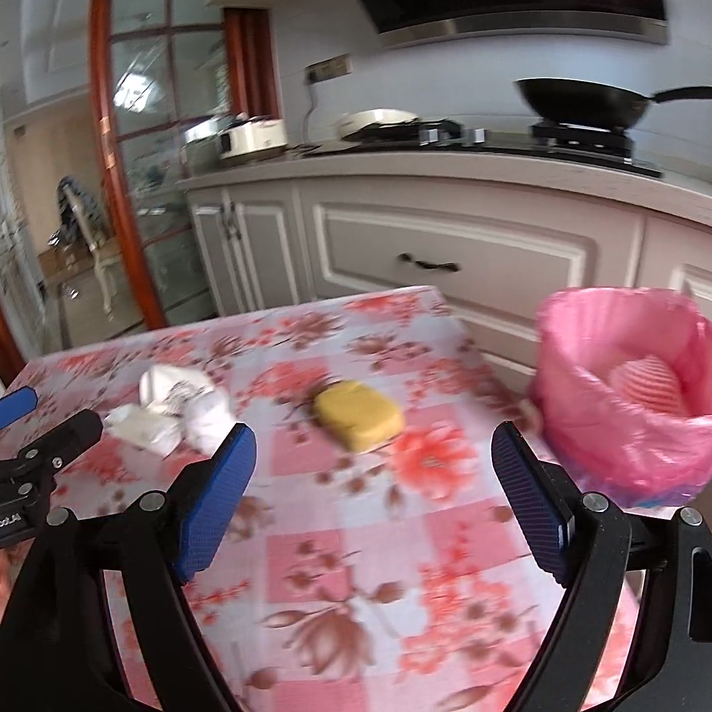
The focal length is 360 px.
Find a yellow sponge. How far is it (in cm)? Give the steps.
Location: (359, 415)
Endpoints: (336, 437), (378, 391)
Apparent size = sqrt((378 - 336)^2 + (437 - 391)^2) = 62 px
Actual size ≈ 5.3 cm
Depth = focal length * actual size / apparent size = 360 * 5.3 / 62 = 30.8 cm
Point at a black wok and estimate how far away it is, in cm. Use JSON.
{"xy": [572, 102], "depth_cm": 49.9}
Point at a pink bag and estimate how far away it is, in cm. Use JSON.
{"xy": [624, 450], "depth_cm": 21.3}
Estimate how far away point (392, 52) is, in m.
1.001
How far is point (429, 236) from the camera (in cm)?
64.6
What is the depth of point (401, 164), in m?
0.573
